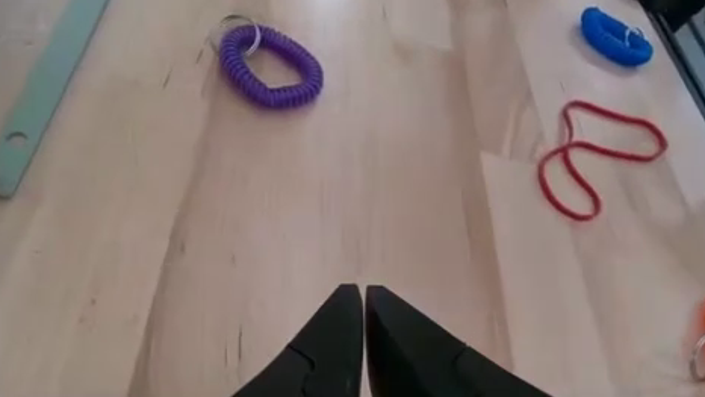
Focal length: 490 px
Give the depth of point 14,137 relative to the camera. 17.7 cm
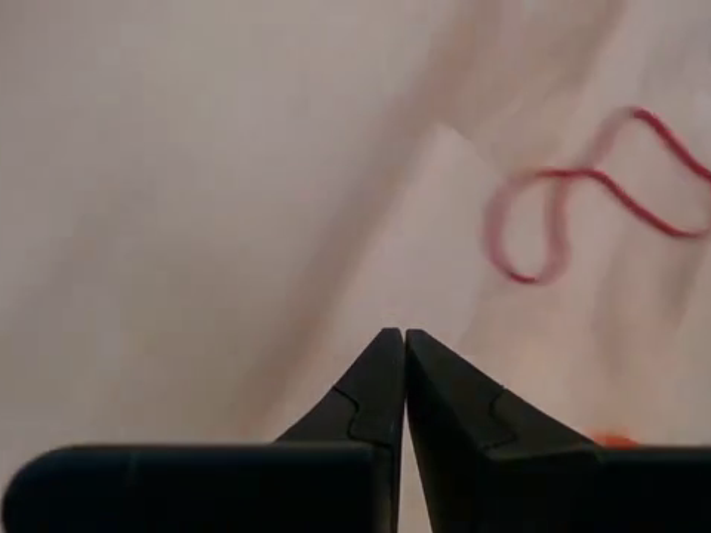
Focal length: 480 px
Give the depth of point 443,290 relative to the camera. 16.1 cm
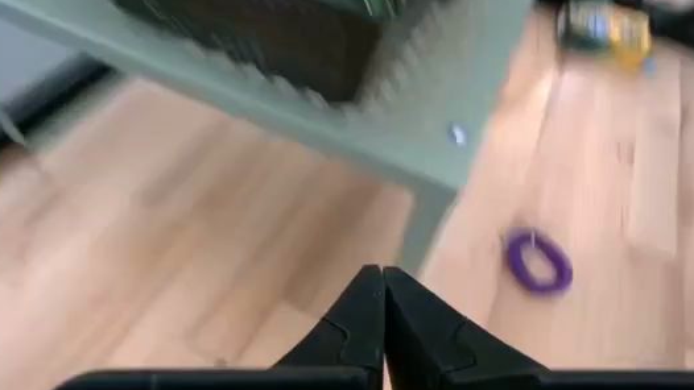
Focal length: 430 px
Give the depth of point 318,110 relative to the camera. 18.4 cm
